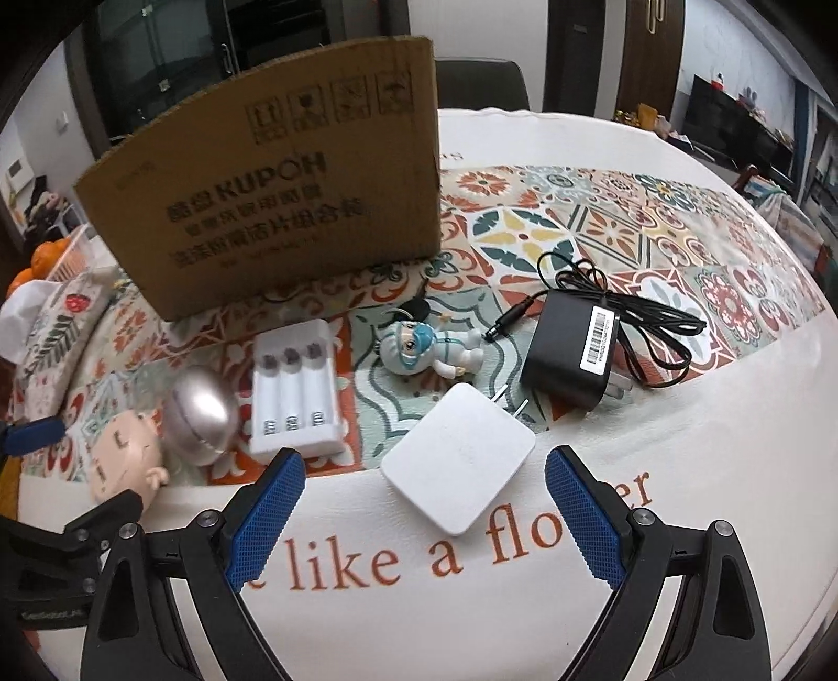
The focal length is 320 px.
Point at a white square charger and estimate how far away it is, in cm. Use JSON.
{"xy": [459, 464], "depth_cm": 11.9}
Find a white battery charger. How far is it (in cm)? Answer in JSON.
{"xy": [294, 391], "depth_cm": 15.7}
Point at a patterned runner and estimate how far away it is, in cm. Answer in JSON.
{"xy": [603, 220], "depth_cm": 24.4}
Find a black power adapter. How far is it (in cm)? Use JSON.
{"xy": [571, 351], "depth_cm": 13.8}
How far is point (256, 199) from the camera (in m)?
0.146
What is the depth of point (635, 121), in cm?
150.0
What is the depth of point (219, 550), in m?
0.058
